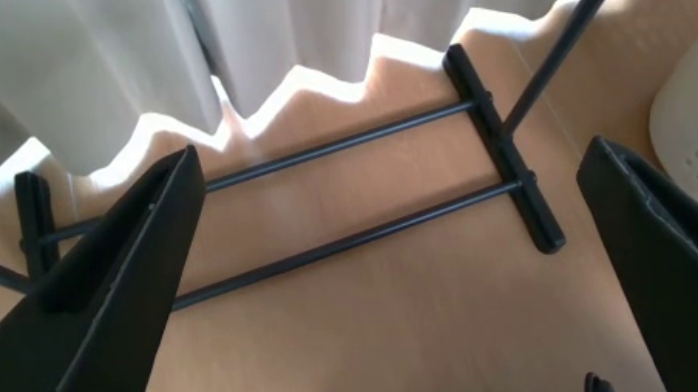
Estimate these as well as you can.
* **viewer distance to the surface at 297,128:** 89.8 centimeters
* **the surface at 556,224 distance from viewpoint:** 80.4 centimeters
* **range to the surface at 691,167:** 80.3 centimeters
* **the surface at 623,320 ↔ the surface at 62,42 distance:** 88.7 centimeters
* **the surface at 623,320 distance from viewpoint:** 77.7 centimeters
